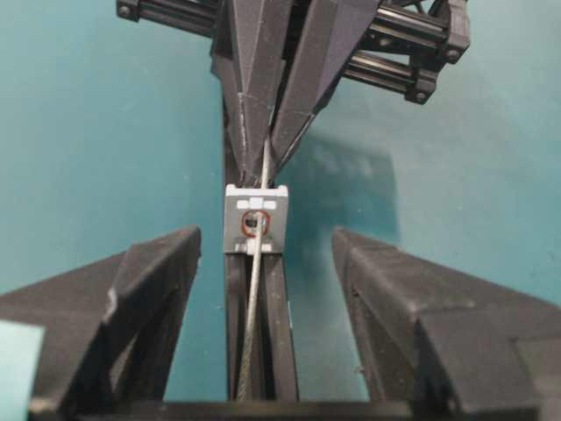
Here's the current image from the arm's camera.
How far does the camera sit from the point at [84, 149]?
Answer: 10.9 in
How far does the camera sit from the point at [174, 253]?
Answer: 4.7 in
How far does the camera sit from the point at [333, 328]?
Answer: 8.5 in
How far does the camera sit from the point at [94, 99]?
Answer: 12.0 in
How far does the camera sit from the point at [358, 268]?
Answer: 4.7 in
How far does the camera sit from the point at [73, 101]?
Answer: 11.9 in
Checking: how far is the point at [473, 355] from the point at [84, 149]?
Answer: 9.6 in
